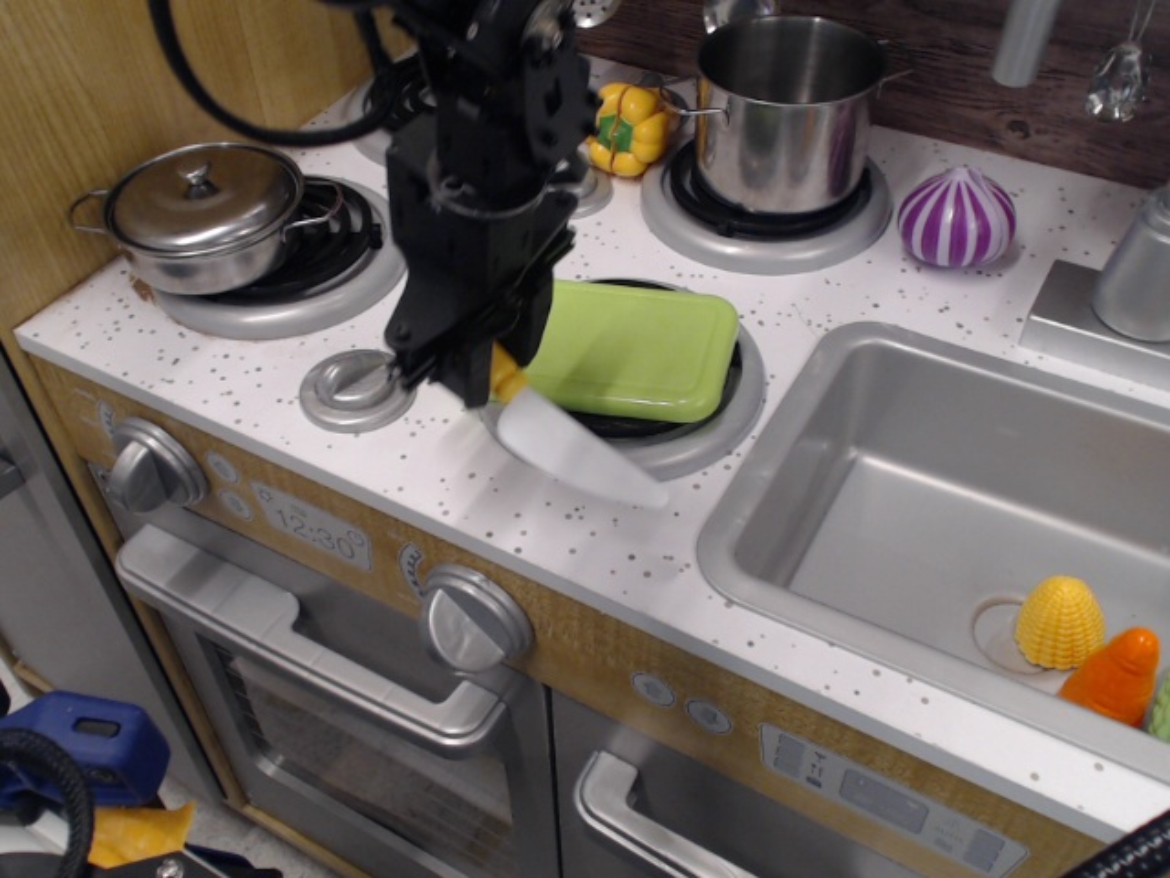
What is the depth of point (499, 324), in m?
0.463
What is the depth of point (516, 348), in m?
0.467
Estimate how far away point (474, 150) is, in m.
0.353
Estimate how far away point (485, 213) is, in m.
0.362
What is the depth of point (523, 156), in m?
0.357
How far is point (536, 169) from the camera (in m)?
0.360
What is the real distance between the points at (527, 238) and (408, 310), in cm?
5.0
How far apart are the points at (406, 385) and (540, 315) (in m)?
0.069
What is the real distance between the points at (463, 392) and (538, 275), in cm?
5.4
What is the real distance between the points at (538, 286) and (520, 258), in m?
0.025
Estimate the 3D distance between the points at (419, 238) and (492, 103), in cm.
7.5
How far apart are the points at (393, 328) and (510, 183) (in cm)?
6.8
